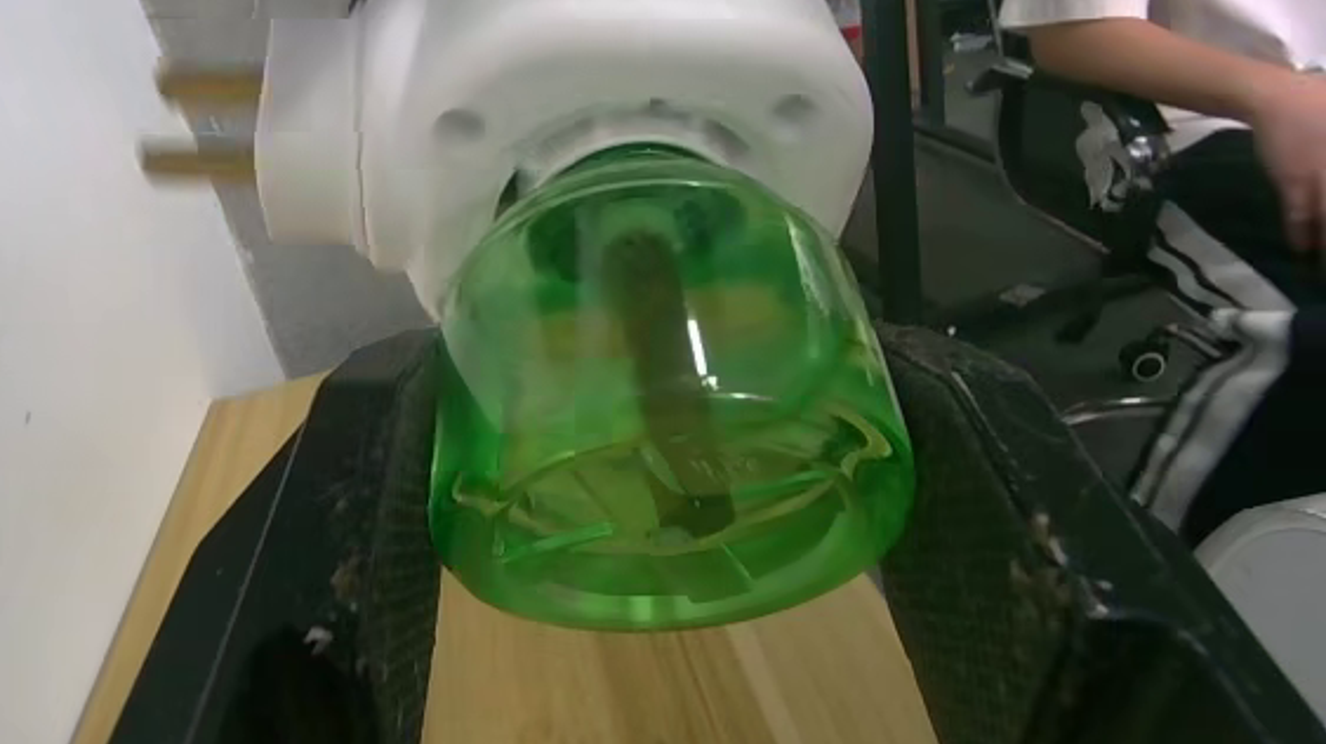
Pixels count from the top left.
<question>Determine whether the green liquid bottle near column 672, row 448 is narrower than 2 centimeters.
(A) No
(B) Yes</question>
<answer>(A)</answer>
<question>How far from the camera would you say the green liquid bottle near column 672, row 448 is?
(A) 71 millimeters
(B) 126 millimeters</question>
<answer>(A)</answer>
